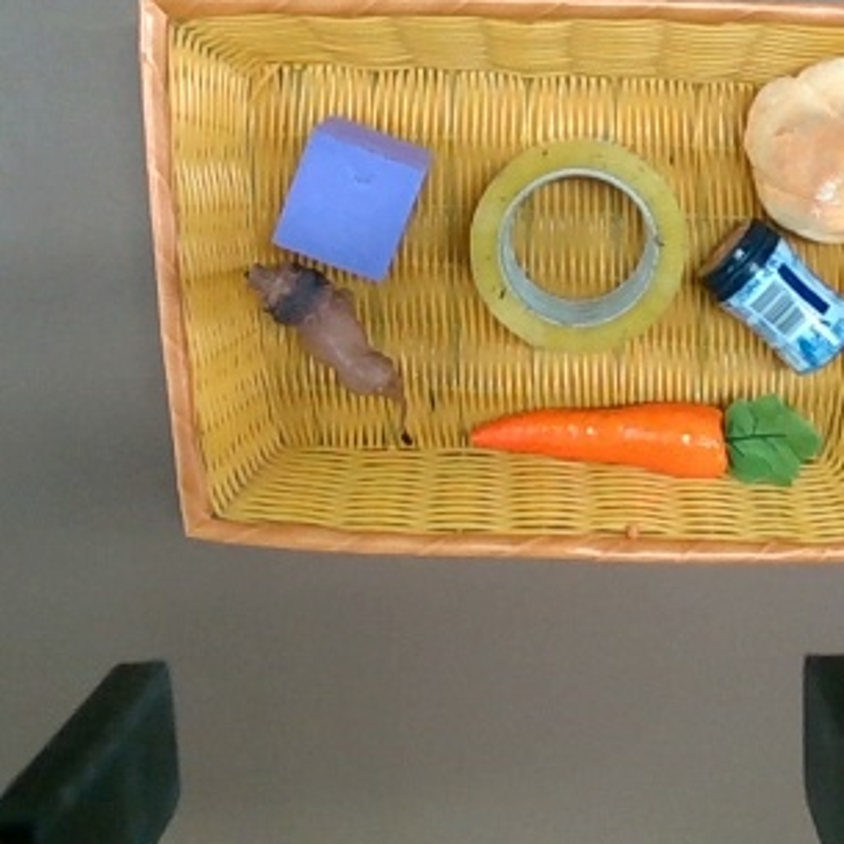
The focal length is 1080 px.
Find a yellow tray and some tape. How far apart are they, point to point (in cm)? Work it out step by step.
Yellow tray: pixel (289, 460), depth ≈ 60.4 cm
Tape: pixel (552, 322), depth ≈ 56.0 cm
Offset in the image plane ≈ 16.9 cm
Depth offset = 60.4 - 56.0 = 4.4 cm
Distance = √(offset in the image plane² + depth offset²) = √(16.9² + 4.4²) = 17.5 cm
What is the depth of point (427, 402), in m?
0.610
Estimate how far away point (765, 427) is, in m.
0.588
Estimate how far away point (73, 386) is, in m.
0.614
